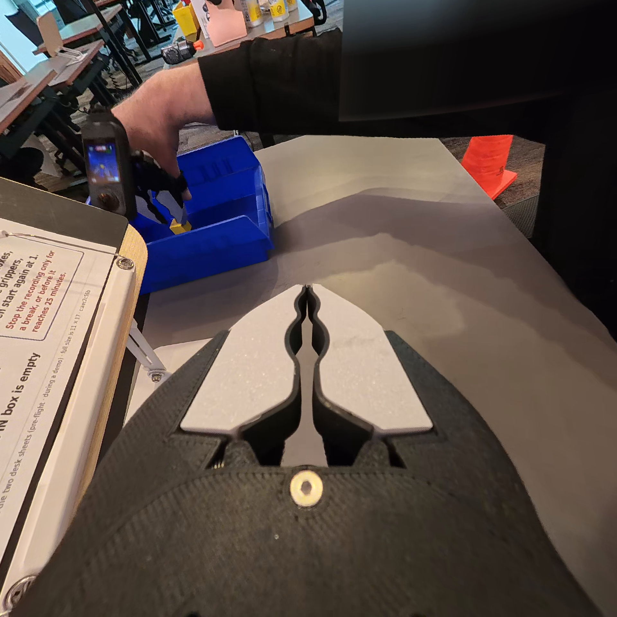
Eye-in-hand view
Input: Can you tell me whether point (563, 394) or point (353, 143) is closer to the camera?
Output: Closer: point (563, 394)
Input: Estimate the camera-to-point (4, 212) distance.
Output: Roughly 199 millimetres.
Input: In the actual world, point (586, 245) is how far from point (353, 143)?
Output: That's roughly 436 millimetres.
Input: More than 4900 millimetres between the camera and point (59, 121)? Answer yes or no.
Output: No
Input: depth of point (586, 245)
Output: Its depth is about 272 millimetres.
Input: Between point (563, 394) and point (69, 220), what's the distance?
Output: Best guess: 483 millimetres.
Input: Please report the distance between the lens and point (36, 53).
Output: Its depth is about 2579 millimetres.
